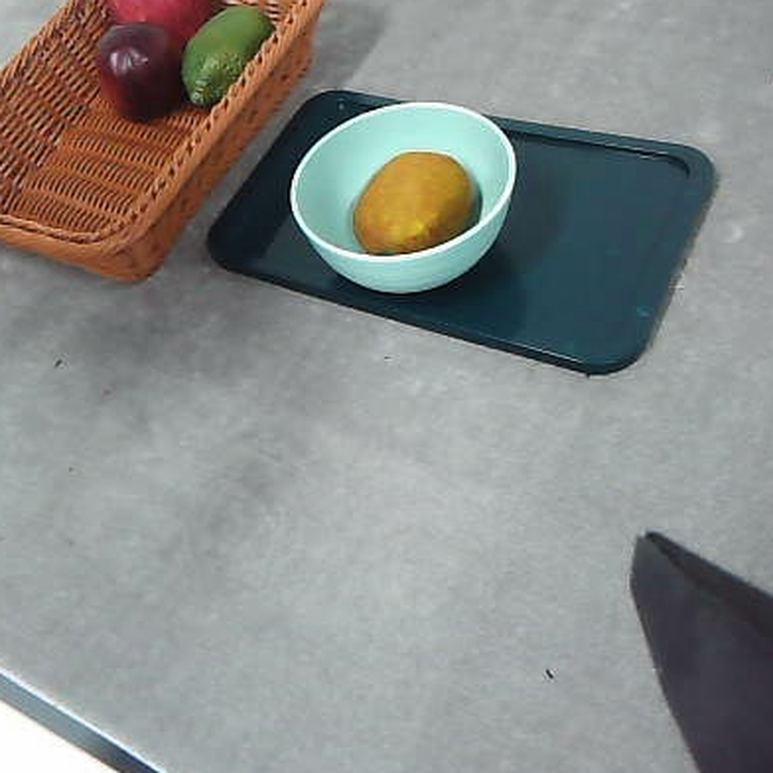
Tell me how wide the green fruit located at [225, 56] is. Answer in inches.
1.6 inches

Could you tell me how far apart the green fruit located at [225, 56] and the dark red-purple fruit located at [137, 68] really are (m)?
0.061 meters

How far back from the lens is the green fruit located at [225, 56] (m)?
0.579 meters

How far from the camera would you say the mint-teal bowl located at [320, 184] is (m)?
0.506 meters

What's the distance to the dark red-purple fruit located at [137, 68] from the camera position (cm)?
59.1 centimeters

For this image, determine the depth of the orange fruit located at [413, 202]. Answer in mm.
478 millimeters

